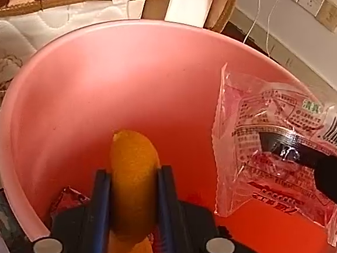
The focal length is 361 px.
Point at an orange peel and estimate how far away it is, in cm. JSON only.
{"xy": [135, 187], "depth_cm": 11.1}
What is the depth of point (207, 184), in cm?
34.6
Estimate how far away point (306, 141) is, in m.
0.151
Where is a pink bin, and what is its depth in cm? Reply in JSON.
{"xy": [38, 111], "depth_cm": 23.3}
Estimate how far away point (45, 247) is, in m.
0.077
